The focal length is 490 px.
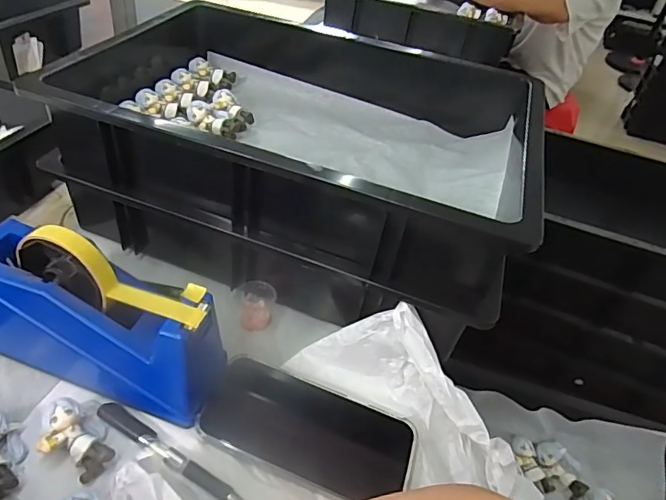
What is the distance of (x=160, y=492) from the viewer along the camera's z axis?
0.294 m

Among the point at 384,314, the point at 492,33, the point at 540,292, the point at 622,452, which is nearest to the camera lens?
the point at 384,314

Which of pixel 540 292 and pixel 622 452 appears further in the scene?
pixel 540 292

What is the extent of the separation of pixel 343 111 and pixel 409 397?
349 mm

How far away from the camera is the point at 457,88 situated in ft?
2.063

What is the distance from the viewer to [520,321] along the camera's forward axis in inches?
32.68

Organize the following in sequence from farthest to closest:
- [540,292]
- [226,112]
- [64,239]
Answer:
[540,292]
[226,112]
[64,239]

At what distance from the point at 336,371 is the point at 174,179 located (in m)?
0.236

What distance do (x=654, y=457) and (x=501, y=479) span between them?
0.997ft

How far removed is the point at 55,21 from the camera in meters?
0.747

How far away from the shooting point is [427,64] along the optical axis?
0.625m

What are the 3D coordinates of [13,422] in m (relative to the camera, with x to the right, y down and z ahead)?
(-0.242, 0.130, 0.364)

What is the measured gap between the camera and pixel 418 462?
0.396 meters

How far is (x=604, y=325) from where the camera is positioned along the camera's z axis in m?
0.791

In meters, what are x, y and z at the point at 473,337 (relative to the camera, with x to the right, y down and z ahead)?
(0.242, 0.151, 0.882)

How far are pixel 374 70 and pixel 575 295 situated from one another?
1.450 feet

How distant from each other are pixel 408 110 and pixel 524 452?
44.3 centimetres

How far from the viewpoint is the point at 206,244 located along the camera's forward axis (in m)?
0.508

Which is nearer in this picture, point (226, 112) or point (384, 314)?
point (384, 314)

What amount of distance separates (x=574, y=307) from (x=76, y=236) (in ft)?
2.306

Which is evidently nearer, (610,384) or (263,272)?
(263,272)

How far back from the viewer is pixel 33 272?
13.87 inches

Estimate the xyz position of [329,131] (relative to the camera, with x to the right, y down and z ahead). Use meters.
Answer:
(-0.005, -0.141, 0.578)
